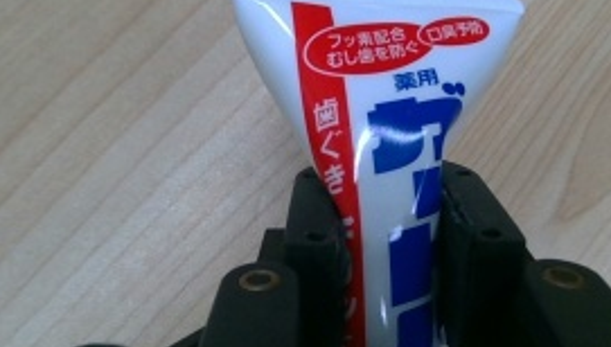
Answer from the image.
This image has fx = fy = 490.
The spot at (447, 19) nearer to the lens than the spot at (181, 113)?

Yes

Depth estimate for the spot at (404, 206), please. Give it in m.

0.085 metres

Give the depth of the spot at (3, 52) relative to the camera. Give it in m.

0.144 metres

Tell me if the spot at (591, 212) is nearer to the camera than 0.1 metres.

No

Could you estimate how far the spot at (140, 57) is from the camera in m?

0.144 metres

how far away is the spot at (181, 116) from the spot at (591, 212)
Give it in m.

0.125 metres

